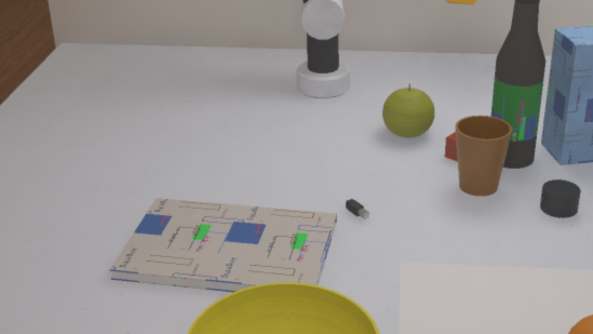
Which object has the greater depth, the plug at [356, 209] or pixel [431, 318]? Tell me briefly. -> The plug at [356, 209] sits farther back.
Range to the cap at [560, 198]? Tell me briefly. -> The depth is 1018 millimetres.
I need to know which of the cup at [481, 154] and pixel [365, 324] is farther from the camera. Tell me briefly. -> That's the cup at [481, 154].
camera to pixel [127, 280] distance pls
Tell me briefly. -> Roughly 941 millimetres from the viewpoint.
